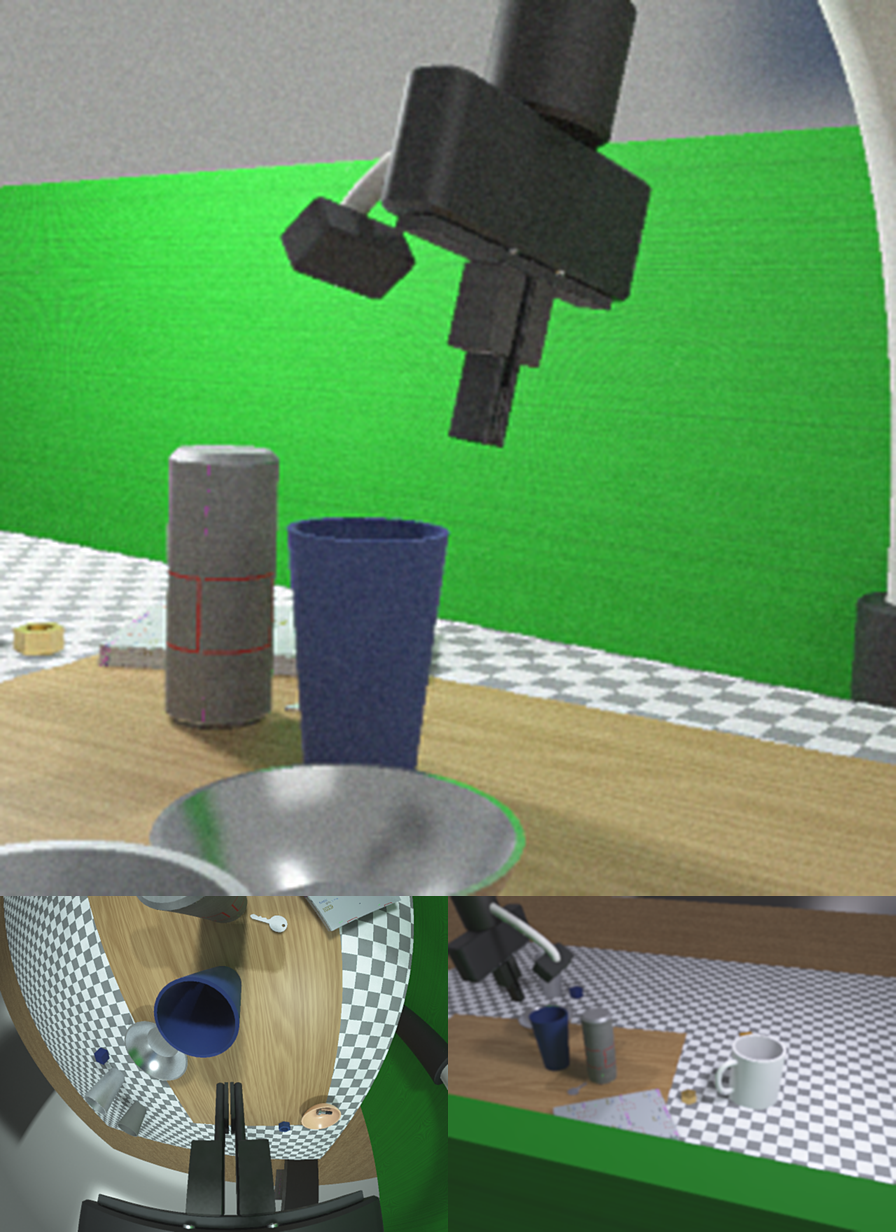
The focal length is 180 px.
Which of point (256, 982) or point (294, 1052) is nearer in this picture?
point (256, 982)

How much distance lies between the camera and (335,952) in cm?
15.3

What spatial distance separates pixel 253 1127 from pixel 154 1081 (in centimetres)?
25.9

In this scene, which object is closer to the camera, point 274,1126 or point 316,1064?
point 316,1064

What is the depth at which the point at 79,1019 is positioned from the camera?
0.985 ft

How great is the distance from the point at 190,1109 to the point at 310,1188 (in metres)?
1.86

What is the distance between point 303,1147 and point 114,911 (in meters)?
0.68

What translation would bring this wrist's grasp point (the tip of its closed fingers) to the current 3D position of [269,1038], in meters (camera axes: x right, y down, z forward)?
(0.063, -0.056, 0.134)

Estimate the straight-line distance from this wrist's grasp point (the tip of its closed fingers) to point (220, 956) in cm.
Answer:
16.5

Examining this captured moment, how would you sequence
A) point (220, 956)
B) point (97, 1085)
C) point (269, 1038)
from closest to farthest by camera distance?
point (220, 956) < point (269, 1038) < point (97, 1085)

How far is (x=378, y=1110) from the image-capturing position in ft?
1.57

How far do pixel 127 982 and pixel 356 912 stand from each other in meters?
0.32

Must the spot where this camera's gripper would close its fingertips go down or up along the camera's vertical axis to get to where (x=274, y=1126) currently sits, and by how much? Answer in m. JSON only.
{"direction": "down", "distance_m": 0.129}

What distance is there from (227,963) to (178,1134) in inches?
20.26

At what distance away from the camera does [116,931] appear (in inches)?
6.92

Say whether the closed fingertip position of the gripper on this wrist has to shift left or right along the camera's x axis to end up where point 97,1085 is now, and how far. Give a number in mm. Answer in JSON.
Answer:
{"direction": "left", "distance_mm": 285}

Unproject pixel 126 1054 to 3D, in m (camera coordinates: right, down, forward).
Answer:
(-0.207, -0.020, 0.339)

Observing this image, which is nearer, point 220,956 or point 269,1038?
point 220,956

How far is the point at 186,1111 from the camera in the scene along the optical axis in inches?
16.81

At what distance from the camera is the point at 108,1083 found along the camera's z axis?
0.34 metres

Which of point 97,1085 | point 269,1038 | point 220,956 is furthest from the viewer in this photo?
point 97,1085

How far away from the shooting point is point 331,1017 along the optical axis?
0.21 metres

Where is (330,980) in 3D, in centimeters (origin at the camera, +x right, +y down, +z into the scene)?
(13.2, -10.4, 17.7)

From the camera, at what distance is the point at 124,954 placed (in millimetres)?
200

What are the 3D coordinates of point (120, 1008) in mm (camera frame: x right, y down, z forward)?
(-183, -97, 267)

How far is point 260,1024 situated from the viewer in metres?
0.24

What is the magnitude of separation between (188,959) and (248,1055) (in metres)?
0.17
